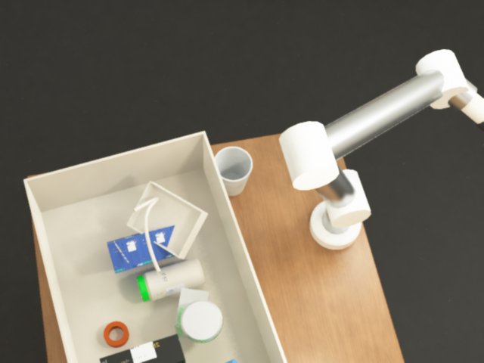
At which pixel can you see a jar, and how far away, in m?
(171,280), 1.747 m

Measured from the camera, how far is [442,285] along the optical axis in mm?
2608

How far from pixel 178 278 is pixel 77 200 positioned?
1.043 feet

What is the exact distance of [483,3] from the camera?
311.0 centimetres

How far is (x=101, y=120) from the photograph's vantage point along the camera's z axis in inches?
110.98

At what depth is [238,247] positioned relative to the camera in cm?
173.9

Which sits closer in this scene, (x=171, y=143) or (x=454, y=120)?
(x=171, y=143)

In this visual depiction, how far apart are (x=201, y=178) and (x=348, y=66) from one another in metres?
1.215

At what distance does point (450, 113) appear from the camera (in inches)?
113.75

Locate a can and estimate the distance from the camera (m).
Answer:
[201, 321], 1.647 m

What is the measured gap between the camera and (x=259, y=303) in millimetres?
1667

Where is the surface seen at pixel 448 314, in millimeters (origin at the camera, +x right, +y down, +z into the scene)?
(652, 421, 2567)

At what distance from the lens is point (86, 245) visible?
1838 mm

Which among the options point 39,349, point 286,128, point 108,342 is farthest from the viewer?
point 286,128

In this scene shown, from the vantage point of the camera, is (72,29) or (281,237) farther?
(72,29)

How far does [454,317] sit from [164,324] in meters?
1.161

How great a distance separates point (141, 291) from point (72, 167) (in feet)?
0.993

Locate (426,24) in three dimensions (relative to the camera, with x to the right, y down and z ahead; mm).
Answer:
(691, -589, 3055)

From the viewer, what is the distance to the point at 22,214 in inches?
104.53
